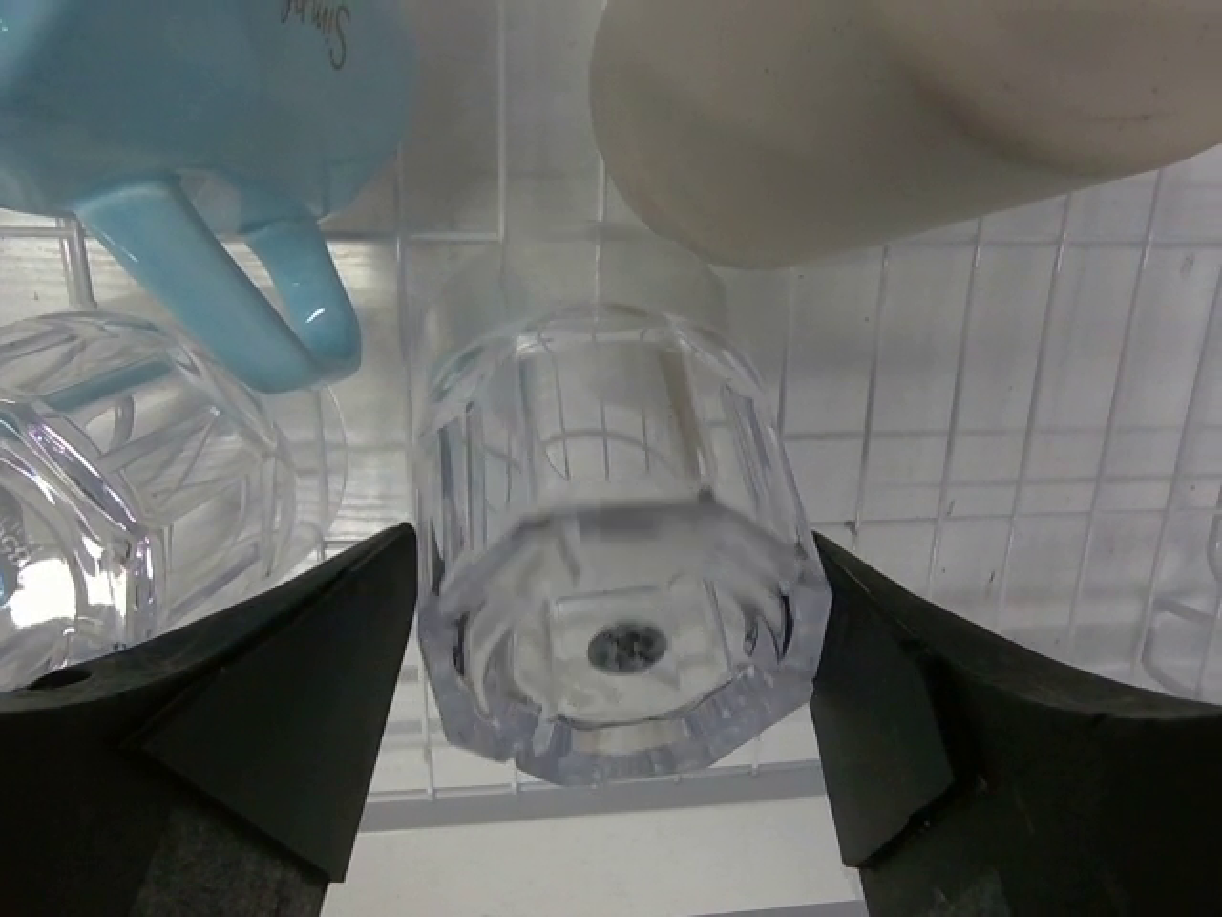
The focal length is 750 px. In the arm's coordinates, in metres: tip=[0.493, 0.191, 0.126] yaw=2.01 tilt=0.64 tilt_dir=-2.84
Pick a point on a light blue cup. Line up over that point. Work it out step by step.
Light blue cup: at (210, 77)
Spot straight below the gripper: (599, 547)
Error right in the picture ≈ -0.051 m
Error up in the picture ≈ 0.078 m
Picture right, in the arm's axes = (cos(yaw), sin(yaw)) = (cos(2.01), sin(2.01)) = (-0.425, 0.905)
Picture up, in the arm's axes = (-sin(yaw), cos(yaw)) = (-0.905, -0.425)
Move = error right × picture right + error up × picture up = -0.051 × (-0.425, 0.905) + 0.078 × (-0.905, -0.425) = (-0.049, -0.079) m
New position = tip + move = (0.493, 0.191) + (-0.049, -0.079) = (0.444, 0.112) m
Distance to move = √((-0.049)² + (-0.079)²) = 0.093 m
Lined up already (within 0.02 m)? 0.093 ≥ 0.02, so no
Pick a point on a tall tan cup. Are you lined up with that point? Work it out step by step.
Tall tan cup: at (860, 115)
Spot straight below the gripper: (599, 547)
Error right in the picture ≈ 0.028 m
Error up in the picture ≈ 0.071 m
Picture right, in the arm's axes = (cos(yaw), sin(yaw)) = (cos(2.01), sin(2.01)) = (-0.425, 0.905)
Picture up, in the arm's axes = (-sin(yaw), cos(yaw)) = (-0.905, -0.425)
Move = error right × picture right + error up × picture up = 0.028 × (-0.425, 0.905) + 0.071 × (-0.905, -0.425) = (-0.076, -0.005) m
New position = tip + move = (0.493, 0.191) + (-0.076, -0.005) = (0.417, 0.186) m
Distance to move = √((-0.076)² + (-0.005)²) = 0.076 m
Lined up (within 0.02 m)? 0.076 ≥ 0.02, so no
